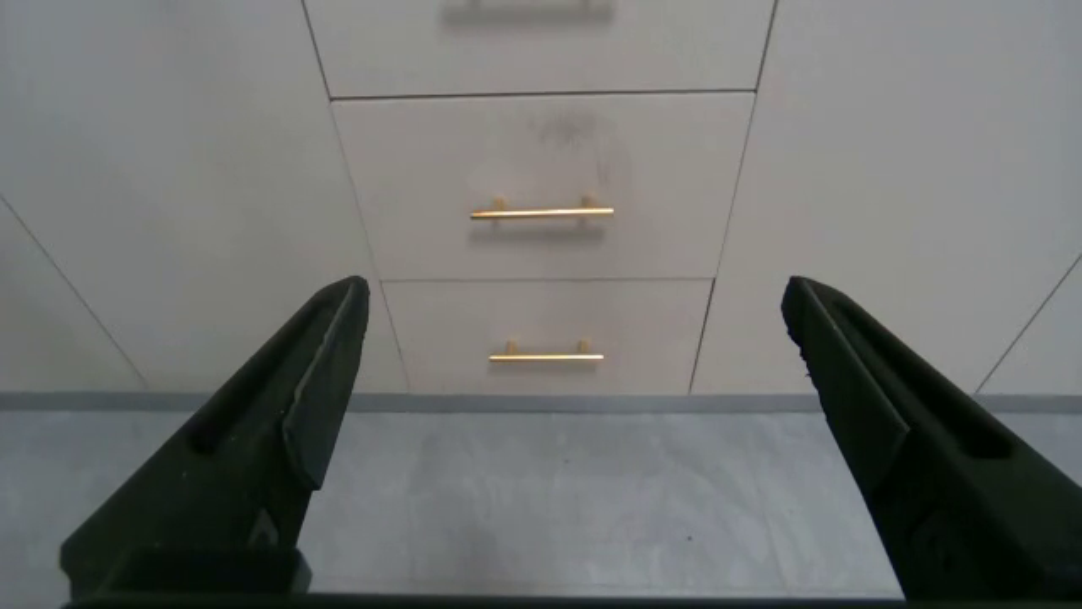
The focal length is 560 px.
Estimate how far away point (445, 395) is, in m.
0.878
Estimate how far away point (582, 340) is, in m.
0.773
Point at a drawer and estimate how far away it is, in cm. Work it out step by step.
Position in the image: (636, 318)
Edge pixels: (398, 337), (699, 337)
Span in pixels = 699 - 398 = 301 px
Real span ~ 42.0 cm
Depth = focal length * real span / span in pixels = 560 * 42.0 / 301 = 78.1 cm
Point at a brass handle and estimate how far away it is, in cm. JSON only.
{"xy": [504, 357], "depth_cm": 78.6}
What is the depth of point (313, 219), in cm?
63.5
